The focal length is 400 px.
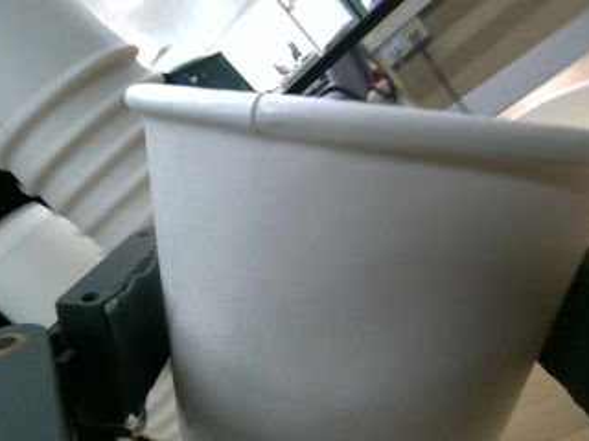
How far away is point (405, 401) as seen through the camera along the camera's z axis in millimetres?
60

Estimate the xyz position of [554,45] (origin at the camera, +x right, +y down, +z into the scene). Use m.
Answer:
(1.073, -0.725, 1.589)

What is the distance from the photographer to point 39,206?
0.260 meters

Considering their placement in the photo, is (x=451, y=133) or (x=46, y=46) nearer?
(x=451, y=133)

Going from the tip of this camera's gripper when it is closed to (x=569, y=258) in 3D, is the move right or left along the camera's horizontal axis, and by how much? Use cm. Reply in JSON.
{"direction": "right", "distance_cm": 2.8}

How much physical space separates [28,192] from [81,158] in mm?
38

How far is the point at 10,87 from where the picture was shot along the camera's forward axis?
0.164 m

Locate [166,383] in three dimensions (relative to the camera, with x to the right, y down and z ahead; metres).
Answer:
(-0.080, 0.102, 0.253)

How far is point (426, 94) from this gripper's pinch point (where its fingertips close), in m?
1.554

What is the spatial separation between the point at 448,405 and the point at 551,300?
2.3cm

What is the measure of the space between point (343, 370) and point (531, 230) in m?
0.032

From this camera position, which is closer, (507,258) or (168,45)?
(507,258)

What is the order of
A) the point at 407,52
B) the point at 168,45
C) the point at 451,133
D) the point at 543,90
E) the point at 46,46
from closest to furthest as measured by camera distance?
the point at 451,133, the point at 46,46, the point at 543,90, the point at 407,52, the point at 168,45

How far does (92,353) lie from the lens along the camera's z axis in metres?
0.066

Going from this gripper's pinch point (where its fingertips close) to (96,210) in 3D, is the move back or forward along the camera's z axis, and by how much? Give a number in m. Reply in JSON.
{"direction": "forward", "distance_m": 0.068}

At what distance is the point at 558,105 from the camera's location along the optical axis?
173mm

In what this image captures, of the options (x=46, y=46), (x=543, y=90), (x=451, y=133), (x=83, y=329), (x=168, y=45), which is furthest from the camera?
(x=168, y=45)

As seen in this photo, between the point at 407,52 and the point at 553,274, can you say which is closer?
the point at 553,274

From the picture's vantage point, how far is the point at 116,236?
0.185 m

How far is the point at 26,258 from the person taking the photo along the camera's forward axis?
23.8 centimetres

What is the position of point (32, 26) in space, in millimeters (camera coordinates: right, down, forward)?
(-106, -79, 165)

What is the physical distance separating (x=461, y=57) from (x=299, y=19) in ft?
11.173

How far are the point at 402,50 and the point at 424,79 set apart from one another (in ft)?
0.452

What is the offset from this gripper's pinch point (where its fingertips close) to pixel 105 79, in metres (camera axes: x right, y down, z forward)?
(-0.093, -0.066, 0.060)

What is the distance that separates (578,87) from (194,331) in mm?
184

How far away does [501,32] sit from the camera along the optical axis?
1.358 m

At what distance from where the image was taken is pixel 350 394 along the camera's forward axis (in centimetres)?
6.0
